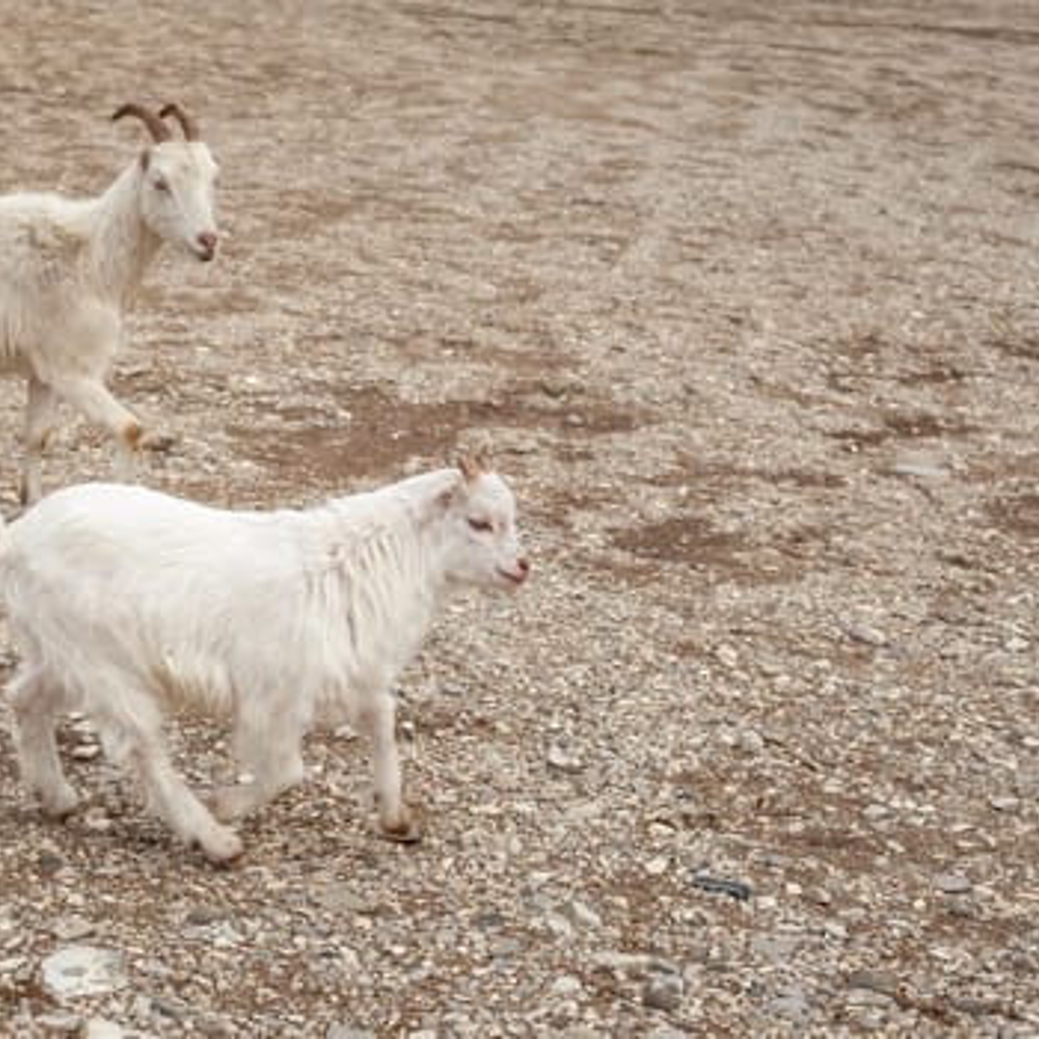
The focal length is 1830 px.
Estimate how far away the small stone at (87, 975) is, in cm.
499.2
